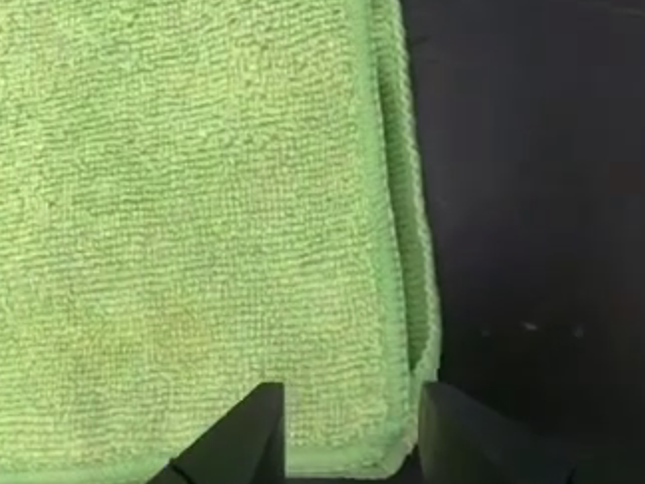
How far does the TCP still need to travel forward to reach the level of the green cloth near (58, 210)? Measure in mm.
67
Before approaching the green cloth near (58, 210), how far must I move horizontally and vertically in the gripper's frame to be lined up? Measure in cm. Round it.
left 7, then up 2
